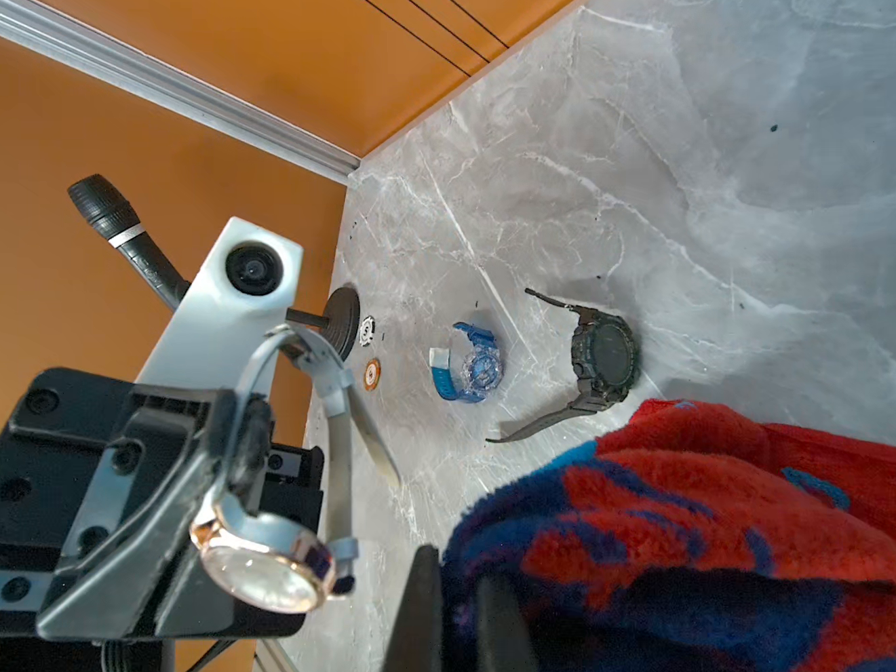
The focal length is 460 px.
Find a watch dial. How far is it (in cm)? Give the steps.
Location: (611, 350)
Edges: (608, 324), (614, 384)
Apparent size = √((614 - 608)² + (384 - 324)²) = 60 px
True size ≈ 3.7 cm
Depth = focal length · true size / apparent size = 460 · 3.7 / 60 = 28.4 cm
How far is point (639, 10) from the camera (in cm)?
37.9
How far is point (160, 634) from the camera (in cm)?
12.9
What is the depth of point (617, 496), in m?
0.10
